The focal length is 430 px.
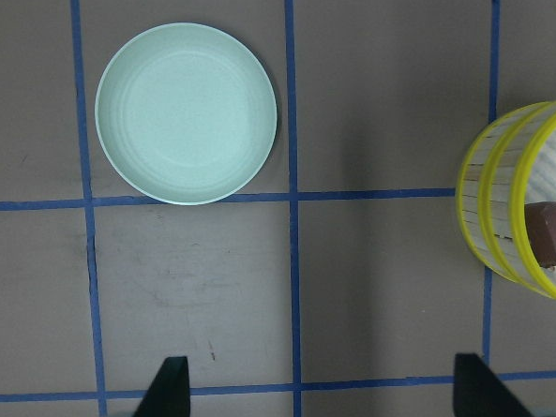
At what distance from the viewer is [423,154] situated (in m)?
0.520

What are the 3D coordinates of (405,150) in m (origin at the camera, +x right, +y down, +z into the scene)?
(0.154, -0.070, 0.519)

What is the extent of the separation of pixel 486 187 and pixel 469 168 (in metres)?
0.050

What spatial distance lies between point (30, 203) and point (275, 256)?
0.295 m

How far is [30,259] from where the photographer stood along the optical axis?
0.520 metres

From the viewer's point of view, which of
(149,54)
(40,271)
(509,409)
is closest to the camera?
(509,409)

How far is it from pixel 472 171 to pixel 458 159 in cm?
3.4

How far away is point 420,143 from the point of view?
519 mm

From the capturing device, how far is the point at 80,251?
0.521 m

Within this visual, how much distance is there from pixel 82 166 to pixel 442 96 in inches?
17.02

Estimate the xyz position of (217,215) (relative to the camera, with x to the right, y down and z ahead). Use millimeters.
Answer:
(-72, 8, 521)

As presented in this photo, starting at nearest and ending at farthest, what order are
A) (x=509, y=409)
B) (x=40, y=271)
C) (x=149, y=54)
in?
(x=509, y=409), (x=149, y=54), (x=40, y=271)

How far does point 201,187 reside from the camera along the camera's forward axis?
508 mm

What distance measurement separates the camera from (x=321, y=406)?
1.804 ft

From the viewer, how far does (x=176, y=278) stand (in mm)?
528

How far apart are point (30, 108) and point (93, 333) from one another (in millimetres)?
275

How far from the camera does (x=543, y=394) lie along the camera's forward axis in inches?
21.95

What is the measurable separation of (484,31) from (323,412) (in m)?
0.508

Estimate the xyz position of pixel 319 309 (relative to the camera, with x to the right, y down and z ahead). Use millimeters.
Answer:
(51, 126, 537)

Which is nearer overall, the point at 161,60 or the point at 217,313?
the point at 161,60

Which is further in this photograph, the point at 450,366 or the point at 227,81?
the point at 450,366

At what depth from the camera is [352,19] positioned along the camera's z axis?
1.649ft

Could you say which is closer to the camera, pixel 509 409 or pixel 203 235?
pixel 509 409
